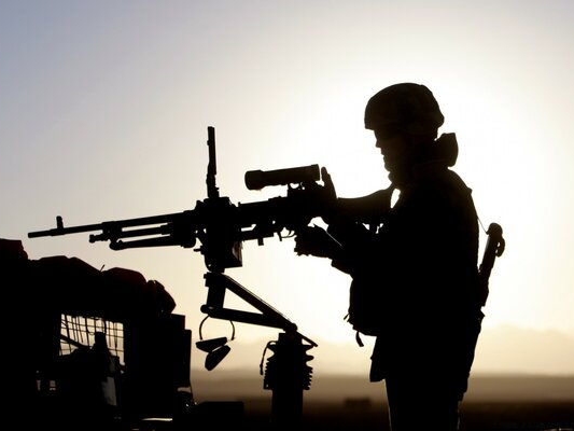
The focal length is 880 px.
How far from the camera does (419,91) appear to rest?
249 inches

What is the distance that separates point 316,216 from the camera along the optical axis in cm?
730

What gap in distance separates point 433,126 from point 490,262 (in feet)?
3.74

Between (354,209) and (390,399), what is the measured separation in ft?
6.20

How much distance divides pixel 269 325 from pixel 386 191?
1.46m

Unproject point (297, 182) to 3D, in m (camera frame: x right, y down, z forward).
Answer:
(0.09, -0.28, 7.41)

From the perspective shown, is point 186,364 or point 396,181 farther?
point 186,364

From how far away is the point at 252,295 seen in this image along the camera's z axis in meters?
6.88

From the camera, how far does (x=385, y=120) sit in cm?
622

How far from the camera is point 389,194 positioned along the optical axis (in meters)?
7.13

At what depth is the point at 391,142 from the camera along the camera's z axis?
6.24m

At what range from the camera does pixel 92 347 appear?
6.28 metres

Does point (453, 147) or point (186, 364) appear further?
point (186, 364)

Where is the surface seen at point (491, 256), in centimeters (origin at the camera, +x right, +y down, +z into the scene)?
(152, 31, 657)

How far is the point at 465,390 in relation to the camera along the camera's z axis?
5657 mm

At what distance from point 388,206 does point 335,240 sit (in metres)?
0.90

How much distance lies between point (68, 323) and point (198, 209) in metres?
1.70

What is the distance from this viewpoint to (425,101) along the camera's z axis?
20.6 ft

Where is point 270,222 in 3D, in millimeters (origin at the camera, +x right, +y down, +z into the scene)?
(-143, 62, 7825)

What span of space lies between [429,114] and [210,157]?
2441mm
